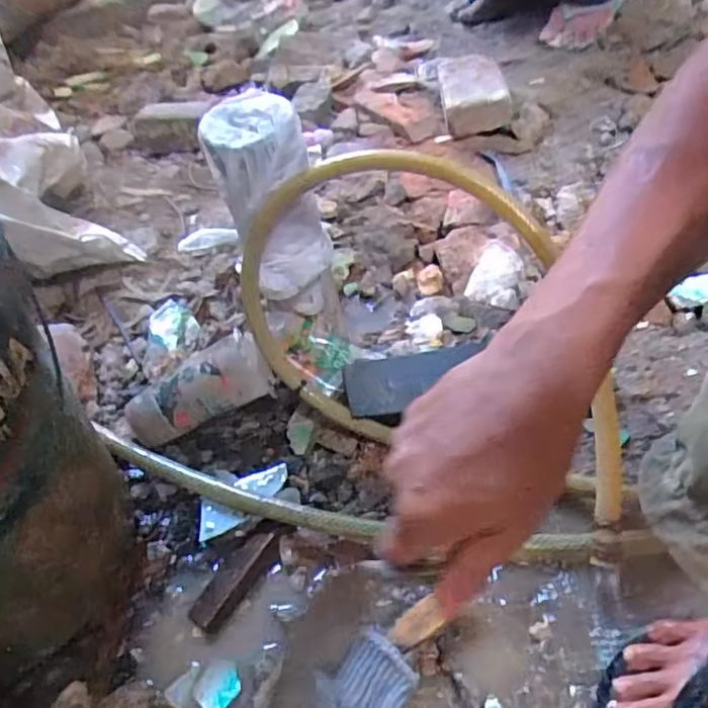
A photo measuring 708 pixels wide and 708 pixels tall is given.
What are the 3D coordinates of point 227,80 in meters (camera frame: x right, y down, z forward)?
(-0.292, -0.629, 1.428)

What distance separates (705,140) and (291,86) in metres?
1.097

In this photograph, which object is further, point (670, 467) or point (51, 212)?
point (51, 212)

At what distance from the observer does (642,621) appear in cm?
51.6

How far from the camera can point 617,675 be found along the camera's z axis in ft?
1.609

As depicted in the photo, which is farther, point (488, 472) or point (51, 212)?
point (51, 212)

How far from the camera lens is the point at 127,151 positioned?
47.96 inches

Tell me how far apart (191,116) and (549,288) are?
1036mm

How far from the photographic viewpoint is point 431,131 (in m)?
1.103

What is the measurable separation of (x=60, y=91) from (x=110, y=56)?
0.603 feet

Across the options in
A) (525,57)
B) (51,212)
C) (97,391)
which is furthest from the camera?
(525,57)

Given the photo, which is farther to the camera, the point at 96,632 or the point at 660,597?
the point at 96,632

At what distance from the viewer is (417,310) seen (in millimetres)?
857

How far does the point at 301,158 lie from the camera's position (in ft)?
2.002

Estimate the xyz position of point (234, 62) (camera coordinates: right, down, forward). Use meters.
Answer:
(-0.282, -0.687, 1.463)

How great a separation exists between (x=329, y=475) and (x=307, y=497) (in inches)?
1.35

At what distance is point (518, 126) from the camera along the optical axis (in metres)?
1.069

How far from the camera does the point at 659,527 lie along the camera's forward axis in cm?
25.4

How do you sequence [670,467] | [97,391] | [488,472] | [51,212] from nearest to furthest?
1. [670,467]
2. [488,472]
3. [97,391]
4. [51,212]

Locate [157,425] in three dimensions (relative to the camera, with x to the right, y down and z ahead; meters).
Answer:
(-0.218, 0.079, 0.690)

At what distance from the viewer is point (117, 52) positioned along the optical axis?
5.163ft

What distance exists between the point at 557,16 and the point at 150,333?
1106mm

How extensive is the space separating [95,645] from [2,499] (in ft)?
0.708
